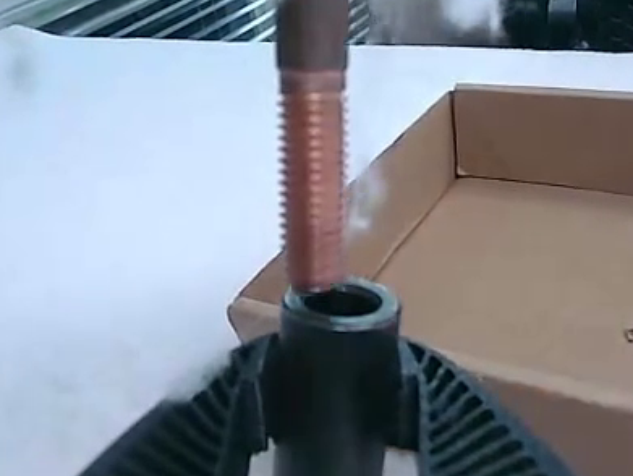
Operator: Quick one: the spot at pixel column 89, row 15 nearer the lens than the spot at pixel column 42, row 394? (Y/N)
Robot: N
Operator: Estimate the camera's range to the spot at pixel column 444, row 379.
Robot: 11.5 cm
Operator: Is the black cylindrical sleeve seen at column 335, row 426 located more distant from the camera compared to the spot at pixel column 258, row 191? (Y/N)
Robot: N
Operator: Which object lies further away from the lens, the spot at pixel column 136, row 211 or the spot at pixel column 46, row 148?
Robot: The spot at pixel column 46, row 148
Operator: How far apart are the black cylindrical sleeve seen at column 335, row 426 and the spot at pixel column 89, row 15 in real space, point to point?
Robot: 75.3 cm
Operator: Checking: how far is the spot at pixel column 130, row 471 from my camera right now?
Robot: 9.5 cm
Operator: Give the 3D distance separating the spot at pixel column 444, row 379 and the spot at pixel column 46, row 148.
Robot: 39.2 cm
